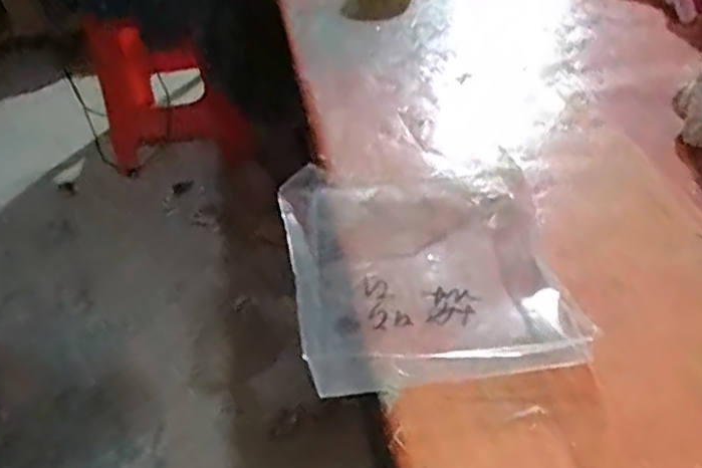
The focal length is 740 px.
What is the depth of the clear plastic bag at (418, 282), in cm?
50.0
